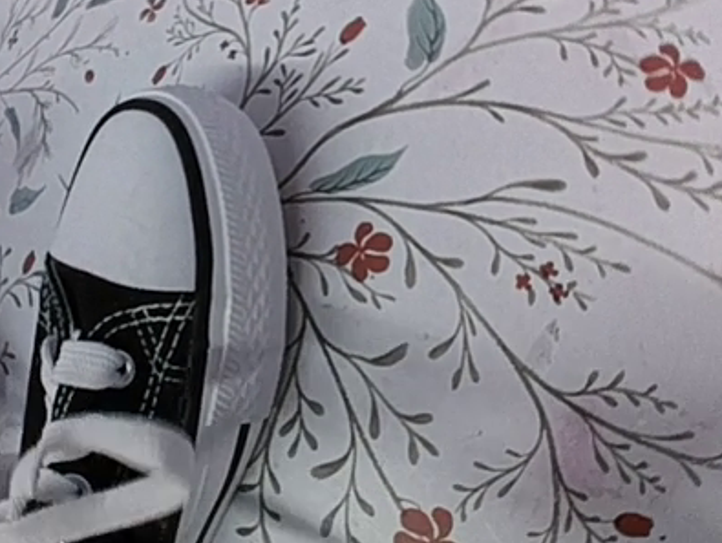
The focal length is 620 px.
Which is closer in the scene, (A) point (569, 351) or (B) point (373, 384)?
(A) point (569, 351)

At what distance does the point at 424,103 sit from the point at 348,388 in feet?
0.249

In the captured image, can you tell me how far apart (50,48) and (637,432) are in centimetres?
29.2

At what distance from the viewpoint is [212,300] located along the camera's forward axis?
0.142 meters

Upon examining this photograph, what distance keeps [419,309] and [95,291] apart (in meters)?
0.080

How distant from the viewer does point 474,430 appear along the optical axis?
0.138 m

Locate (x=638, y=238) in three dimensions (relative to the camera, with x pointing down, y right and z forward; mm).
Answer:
(-7, 60, 127)

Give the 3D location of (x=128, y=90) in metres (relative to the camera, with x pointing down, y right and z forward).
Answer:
(-0.071, -0.089, 0.223)

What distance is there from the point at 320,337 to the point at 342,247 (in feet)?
0.079

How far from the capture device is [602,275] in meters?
0.130

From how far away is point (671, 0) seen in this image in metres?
0.128

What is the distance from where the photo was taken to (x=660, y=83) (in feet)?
0.420

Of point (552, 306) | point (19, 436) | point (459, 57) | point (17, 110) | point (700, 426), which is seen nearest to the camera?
point (700, 426)

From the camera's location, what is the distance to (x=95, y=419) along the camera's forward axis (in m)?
0.134

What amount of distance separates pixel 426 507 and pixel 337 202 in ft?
0.269

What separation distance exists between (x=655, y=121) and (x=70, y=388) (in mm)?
151

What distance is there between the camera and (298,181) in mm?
174

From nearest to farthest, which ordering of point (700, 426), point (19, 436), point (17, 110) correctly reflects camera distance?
1. point (700, 426)
2. point (19, 436)
3. point (17, 110)

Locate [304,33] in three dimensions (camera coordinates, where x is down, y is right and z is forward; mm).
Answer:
(-73, -17, 182)

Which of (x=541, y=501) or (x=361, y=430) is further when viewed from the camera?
(x=361, y=430)

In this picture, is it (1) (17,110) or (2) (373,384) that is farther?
(1) (17,110)

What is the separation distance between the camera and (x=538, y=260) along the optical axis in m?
0.138

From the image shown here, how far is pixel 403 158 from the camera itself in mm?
159
